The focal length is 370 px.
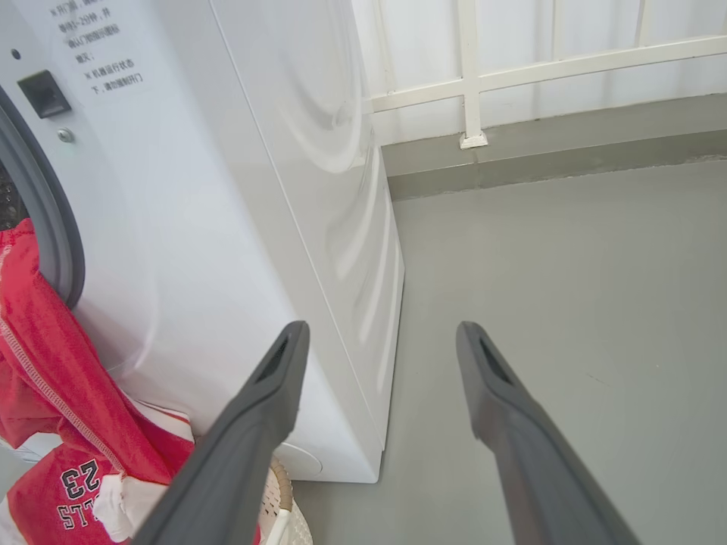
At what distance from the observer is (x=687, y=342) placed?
0.518m

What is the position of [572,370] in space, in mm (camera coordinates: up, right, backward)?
(-144, 306, -528)

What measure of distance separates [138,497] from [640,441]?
22.06 inches

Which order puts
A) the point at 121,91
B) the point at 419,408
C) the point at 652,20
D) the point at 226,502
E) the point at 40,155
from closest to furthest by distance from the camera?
the point at 226,502 < the point at 121,91 < the point at 40,155 < the point at 419,408 < the point at 652,20

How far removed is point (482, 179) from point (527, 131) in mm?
240

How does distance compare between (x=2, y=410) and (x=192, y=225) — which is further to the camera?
(x=2, y=410)

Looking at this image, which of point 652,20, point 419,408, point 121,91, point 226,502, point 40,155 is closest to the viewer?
point 226,502

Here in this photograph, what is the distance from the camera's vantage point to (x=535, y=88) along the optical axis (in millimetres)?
1112

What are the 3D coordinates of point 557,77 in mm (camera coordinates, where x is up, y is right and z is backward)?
(511, 509, -999)

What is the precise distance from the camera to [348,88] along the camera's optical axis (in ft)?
1.601

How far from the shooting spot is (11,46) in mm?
202

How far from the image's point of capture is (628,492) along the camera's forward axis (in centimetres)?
38.4

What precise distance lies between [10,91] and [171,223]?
116 mm

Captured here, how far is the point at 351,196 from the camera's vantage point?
443 millimetres

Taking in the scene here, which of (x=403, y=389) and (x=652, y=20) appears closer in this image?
(x=403, y=389)

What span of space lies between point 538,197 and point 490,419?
998mm

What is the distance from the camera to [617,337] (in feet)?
1.826

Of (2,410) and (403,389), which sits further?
(403,389)

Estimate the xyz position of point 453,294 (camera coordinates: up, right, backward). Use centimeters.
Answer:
(-4.3, 17.6, -72.7)

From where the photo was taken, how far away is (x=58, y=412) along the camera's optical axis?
0.310m

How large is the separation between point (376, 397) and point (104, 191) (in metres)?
0.363

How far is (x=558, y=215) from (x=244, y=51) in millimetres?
824

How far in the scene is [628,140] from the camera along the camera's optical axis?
925mm
